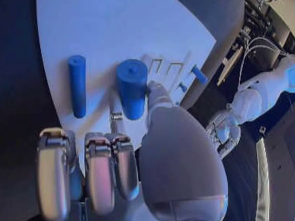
[request] Longest side of the slimmer blue peg at [78, 85] — how long?
[reply] Roughly 48 millimeters.
[request] What's the depth to the thick blue cylinder at [132, 87]?
[reply] It's about 103 millimeters away.
[request] How far is the slimmer blue peg at [78, 85] from me, looking through this camera?
[reply] That's 75 millimeters.
